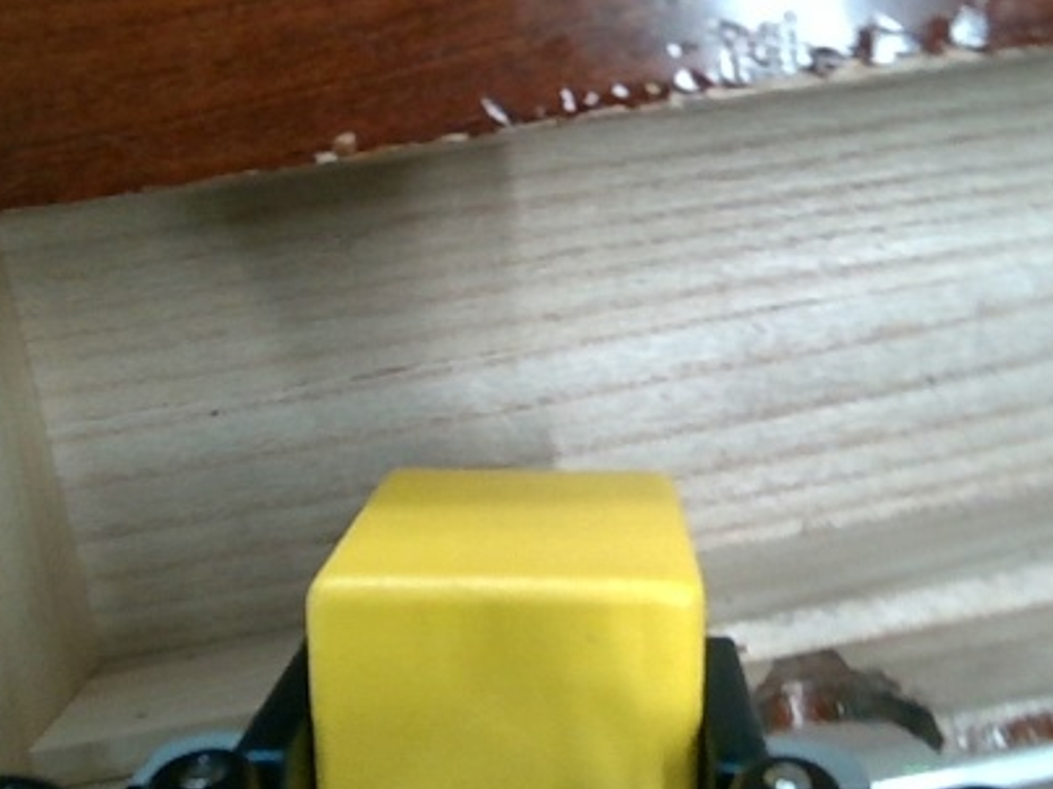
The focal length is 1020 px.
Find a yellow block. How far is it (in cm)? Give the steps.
Position in the image: (502, 617)
Edge pixels: (312, 702), (701, 702)
Size in pixels = 701 - 312 = 389 px
Physical size ≈ 4.9 cm
Distance = focal length · physical size / size in pixels = 1020 · 4.9 / 389 = 12.8 cm
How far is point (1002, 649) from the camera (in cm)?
19.4
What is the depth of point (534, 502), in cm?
15.8
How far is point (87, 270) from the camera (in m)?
0.223
